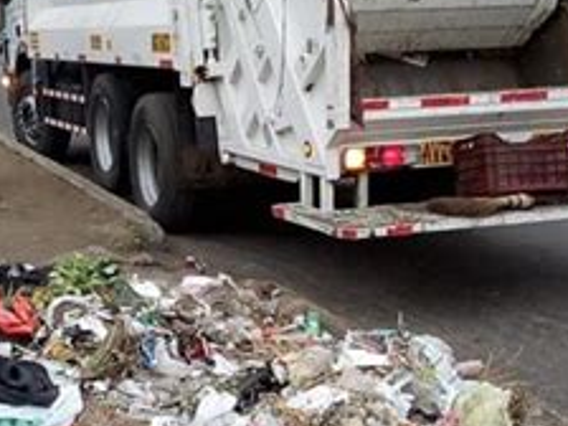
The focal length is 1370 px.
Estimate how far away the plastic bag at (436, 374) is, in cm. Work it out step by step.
Endpoints: (427, 334), (442, 414)
True size ~ 28.3 cm
Size in the image = sqrt((442 - 427)**2 + (414 - 334)**2) = 81 px
Distance from the camera = focal length * true size / size in the image = 1370 * 28.3 / 81 = 478.7 cm
